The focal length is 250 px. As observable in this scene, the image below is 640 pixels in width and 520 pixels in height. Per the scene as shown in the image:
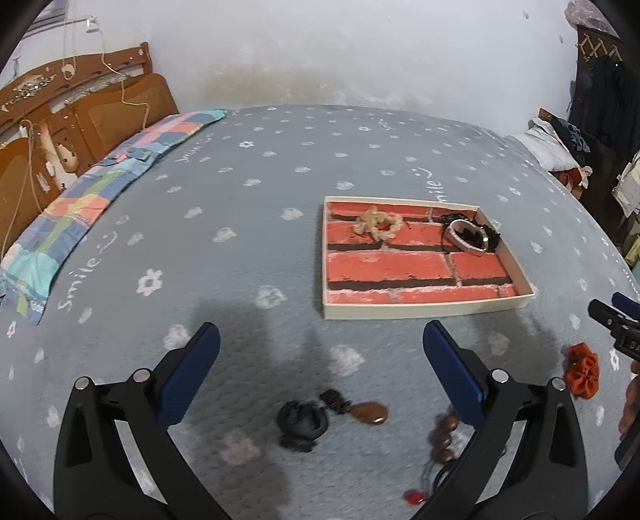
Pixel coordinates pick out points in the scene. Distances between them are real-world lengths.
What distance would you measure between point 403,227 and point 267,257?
24.4 centimetres

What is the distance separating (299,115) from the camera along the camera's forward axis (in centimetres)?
104.5

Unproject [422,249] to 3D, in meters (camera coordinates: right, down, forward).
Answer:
(0.171, -0.009, 0.388)

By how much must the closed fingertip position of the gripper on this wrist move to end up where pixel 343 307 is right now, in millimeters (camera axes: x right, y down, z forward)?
(27, 24, 146)

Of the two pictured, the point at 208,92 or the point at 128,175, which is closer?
the point at 128,175

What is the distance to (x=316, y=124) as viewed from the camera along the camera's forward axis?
0.919m

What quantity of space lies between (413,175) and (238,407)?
0.626 meters

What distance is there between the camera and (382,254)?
382 millimetres

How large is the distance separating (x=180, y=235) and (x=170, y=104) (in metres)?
1.319

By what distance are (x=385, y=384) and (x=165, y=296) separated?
31.8cm

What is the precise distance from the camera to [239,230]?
422 millimetres

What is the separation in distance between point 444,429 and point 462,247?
304 millimetres

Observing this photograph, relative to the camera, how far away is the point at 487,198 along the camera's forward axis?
0.530 metres

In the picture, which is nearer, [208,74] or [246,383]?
[246,383]

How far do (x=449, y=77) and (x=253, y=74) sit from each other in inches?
45.94

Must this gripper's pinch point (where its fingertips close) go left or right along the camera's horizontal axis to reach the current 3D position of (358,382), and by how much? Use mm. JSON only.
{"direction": "right", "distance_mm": 42}

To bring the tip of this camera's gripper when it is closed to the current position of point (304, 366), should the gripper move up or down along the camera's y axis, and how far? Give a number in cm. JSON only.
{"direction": "down", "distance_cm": 8.7}

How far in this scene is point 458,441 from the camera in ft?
0.563

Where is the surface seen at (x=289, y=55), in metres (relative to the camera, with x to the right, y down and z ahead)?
(-0.166, -1.107, 1.036)

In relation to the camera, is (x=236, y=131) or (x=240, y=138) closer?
(x=240, y=138)

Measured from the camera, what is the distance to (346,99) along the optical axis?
1227 mm

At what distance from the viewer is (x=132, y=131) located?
83.2 cm

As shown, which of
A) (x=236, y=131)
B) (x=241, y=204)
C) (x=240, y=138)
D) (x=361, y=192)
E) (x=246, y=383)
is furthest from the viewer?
(x=236, y=131)

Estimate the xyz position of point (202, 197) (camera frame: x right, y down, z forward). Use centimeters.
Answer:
(-26.6, -13.0, 50.6)

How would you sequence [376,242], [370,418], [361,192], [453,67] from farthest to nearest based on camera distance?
[453,67], [361,192], [376,242], [370,418]

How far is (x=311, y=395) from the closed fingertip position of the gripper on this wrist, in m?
0.147

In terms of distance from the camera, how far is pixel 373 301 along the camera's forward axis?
0.317 metres
